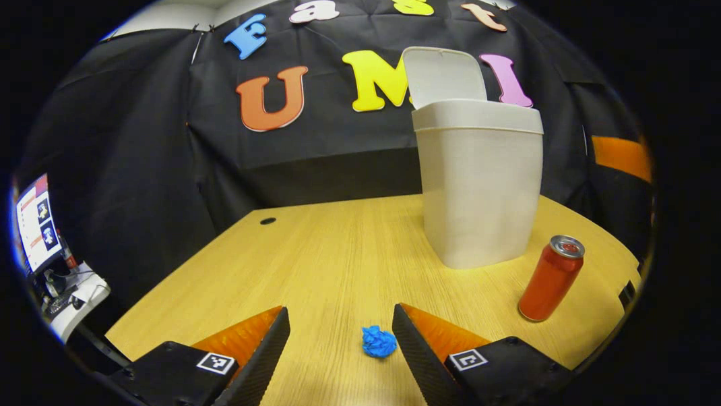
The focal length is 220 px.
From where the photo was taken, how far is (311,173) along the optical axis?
77.4 cm

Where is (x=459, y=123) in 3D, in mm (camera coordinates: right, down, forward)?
(130, -119, 245)

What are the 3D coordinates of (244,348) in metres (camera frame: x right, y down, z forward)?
(-0.056, 0.080, 0.071)

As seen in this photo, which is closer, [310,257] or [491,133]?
[491,133]

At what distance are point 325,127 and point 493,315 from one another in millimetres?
775

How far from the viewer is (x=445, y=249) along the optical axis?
312 mm

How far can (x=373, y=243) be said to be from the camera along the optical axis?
416mm

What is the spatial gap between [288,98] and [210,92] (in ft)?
1.296

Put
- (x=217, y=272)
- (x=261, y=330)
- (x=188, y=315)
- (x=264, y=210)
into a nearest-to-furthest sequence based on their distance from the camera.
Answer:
(x=261, y=330) < (x=188, y=315) < (x=217, y=272) < (x=264, y=210)

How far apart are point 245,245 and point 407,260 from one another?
36.4cm

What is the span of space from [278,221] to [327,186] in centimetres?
26.3

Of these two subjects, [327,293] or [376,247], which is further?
[376,247]

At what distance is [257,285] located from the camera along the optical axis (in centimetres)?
30.0

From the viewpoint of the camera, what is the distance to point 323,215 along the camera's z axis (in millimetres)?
607

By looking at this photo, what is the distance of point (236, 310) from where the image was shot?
0.237 meters

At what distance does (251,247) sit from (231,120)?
2.082 ft

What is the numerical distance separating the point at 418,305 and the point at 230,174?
84.9cm

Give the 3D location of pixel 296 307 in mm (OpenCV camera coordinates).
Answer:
(-86, 162, 252)

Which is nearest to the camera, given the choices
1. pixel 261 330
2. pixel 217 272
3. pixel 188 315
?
pixel 261 330

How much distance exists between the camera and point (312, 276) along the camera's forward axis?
0.325 m

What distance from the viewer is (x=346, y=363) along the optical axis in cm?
16.3

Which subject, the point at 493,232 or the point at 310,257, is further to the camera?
the point at 310,257

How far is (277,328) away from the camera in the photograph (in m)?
0.100
